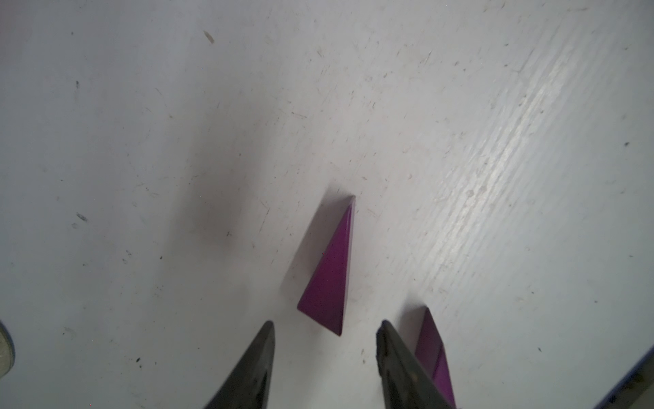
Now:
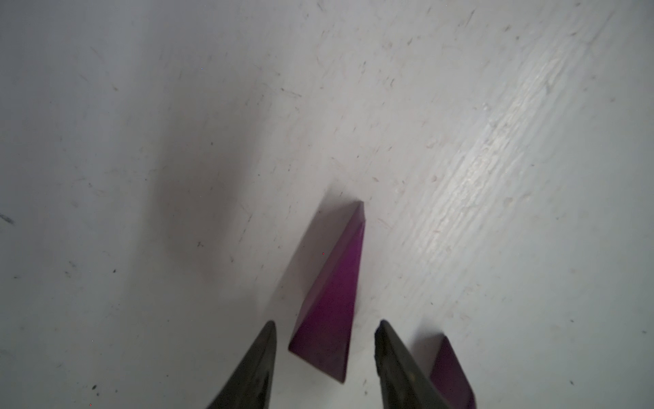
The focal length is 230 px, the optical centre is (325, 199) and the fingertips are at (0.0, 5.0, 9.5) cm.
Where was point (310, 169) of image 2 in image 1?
[314, 172]
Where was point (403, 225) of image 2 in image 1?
[388, 214]
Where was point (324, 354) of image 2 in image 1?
[324, 312]
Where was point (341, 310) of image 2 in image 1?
[336, 275]
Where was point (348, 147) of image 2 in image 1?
[343, 154]
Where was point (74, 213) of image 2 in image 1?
[132, 212]
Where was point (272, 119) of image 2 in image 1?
[285, 135]
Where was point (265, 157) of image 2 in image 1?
[280, 164]
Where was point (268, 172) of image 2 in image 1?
[282, 175]
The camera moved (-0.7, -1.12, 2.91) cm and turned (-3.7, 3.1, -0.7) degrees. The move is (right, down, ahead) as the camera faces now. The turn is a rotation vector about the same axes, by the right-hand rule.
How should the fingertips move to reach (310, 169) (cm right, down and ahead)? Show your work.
Same point in image 1: (314, 172)
Lens distortion: small
Corrected for the turn = (314, 172) rotated by (3.7, -3.1, 0.7) degrees = (302, 156)
Disparity in y = 156 − 169 = -13 px
Pixels from centre = 156 − 199 = -43 px
Depth = (focal length × move down − pixels from centre × move ahead) / disparity = (230 × (-1.12) − (-43) × 2.91) / (-13) = (-257.6 − (-125.13)) / (-13) = -132.47 / (-13) = 10.2 cm
Right of the camera = (x − centre x) × depth / focal length = (310 − 325) × 10.2 / 230 = -0.7 cm
Down from the camera = (y − centre y) × depth / focal length = (169 − 199) × 10.2 / 230 = -1.3 cm
From the fingertips = (right, down, depth) − fingertips = (-0.7, -1.3, 10.2) − (0.0, 5.0, 9.5) = (-0.7, -6.3, 0.7) cm
Between the fingers? no
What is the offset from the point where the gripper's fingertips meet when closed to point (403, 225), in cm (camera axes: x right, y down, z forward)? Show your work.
Same point in image 1: (388, 214)
Lens distortion: small
Corrected for the turn = (388, 214) rotated by (3.7, -3.1, 0.7) degrees = (375, 200)
Disparity in x = 375 − 403 = -28 px
Pixels from centre = 375 − 325 = 50 px
Depth = (focal length × move right − pixels from centre × move ahead) / disparity = (230 × (-0.7) − 50 × 2.91) / (-28) = (-161 − 145.5) / (-28) = -306.5 / (-28) = 10.9 cm
Right of the camera = (x − centre x) × depth / focal length = (403 − 325) × 10.9 / 230 = 3.7 cm
Down from the camera = (y − centre y) × depth / focal length = (225 − 199) × 10.9 / 230 = 1.2 cm
From the fingertips = (right, down, depth) − fingertips = (3.7, 1.2, 10.9) − (0.0, 5.0, 9.5) = (3.7, -3.8, 1.4) cm
Between the fingers? no
